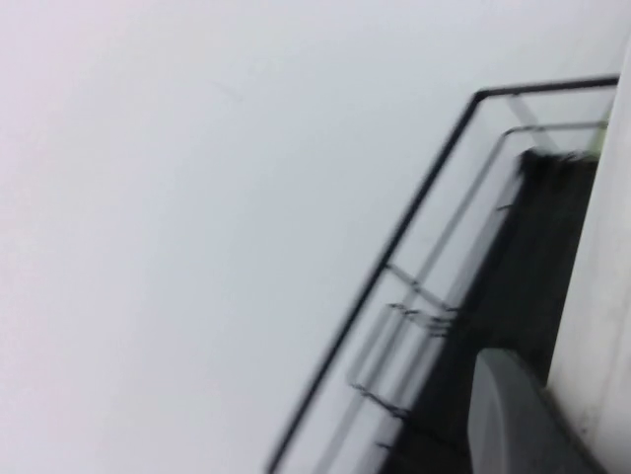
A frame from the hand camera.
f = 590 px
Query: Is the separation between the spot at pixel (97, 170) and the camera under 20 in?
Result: Yes.
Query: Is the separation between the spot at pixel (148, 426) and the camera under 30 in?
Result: Yes.
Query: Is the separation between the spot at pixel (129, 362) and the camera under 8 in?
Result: No.
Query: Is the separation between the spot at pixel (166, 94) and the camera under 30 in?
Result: Yes.
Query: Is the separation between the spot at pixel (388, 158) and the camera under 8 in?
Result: No.
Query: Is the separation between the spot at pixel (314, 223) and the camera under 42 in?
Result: Yes.
